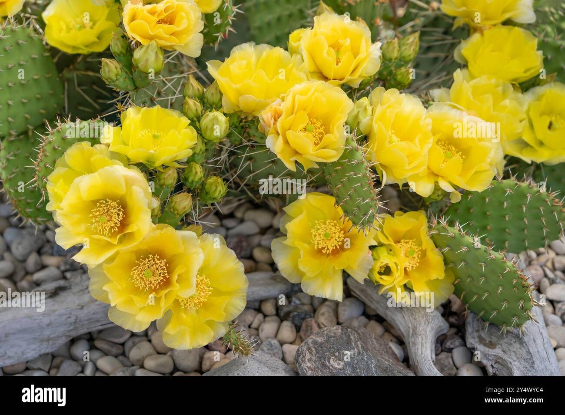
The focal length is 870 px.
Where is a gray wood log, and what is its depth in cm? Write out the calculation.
Position in the image: (408, 326)
Endpoints: (349, 277), (440, 374)
Size in pixels = √((440 − 349)² + (374 − 277)²) = 133 px
True size ≈ 10.0 cm
Depth = focal length × true size / size in pixels = 870 × 10.0 / 133 = 65.4 cm
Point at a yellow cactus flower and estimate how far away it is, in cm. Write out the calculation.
Position in the image: (147, 276)
Endpoints: (108, 311), (197, 239)
Size in pixels = √((197 − 108)² + (311 − 239)²) = 114 px
True size ≈ 7.5 cm
Depth = focal length × true size / size in pixels = 870 × 7.5 / 114 = 57.2 cm
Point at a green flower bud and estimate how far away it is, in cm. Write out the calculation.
Position in the image: (361, 116)
Endpoints: (359, 131), (363, 97)
Size in pixels = √((363 − 359)² + (131 − 97)²) = 34 px
True size ≈ 2.4 cm
Depth = focal length × true size / size in pixels = 870 × 2.4 / 34 = 61.4 cm
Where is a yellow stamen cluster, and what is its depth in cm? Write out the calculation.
Position in the image: (149, 272)
Endpoints: (134, 284), (165, 259)
Size in pixels = √((165 − 134)² + (284 − 259)²) = 40 px
True size ≈ 2.6 cm
Depth = focal length × true size / size in pixels = 870 × 2.6 / 40 = 56.5 cm
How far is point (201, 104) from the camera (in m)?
0.614
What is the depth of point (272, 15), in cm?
72.3
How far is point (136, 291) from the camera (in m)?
0.567
